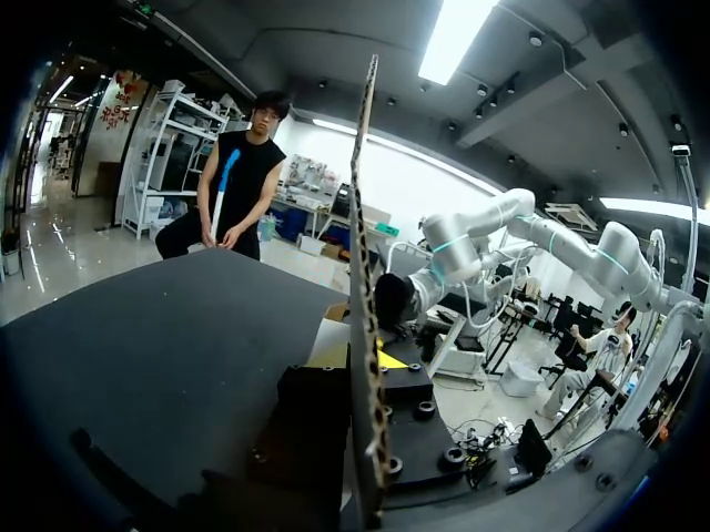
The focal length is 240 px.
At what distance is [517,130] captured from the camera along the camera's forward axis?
286.0 cm

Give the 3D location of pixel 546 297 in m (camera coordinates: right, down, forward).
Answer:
(4.939, 0.981, 4.590)

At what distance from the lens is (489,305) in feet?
5.66

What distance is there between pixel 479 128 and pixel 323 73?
9.907 feet

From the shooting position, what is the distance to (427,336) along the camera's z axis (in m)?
1.95

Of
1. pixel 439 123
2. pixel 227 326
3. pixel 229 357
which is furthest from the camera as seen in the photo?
pixel 439 123

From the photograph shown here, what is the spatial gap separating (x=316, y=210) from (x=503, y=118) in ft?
11.83

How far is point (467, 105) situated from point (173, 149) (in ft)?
14.19

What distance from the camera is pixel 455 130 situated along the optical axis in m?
3.95

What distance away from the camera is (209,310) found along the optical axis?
1.216 ft

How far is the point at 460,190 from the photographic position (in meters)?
4.71

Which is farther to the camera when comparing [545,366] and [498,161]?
[498,161]

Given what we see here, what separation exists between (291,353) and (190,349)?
0.556 feet

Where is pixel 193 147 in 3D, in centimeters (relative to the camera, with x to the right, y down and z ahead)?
(-222.4, -153.0, 234.9)

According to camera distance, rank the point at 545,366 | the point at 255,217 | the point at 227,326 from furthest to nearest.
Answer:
the point at 545,366
the point at 255,217
the point at 227,326

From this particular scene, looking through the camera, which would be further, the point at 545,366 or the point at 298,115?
the point at 298,115

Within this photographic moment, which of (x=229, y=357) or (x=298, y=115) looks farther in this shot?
(x=298, y=115)

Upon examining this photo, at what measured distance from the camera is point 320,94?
13.078ft

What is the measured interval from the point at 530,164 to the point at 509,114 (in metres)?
2.47

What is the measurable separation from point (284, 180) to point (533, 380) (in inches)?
216.33

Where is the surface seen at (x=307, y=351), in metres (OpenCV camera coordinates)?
(-0.086, 0.161, 0.383)

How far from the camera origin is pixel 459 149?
13.404ft

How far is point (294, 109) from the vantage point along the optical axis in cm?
412.2
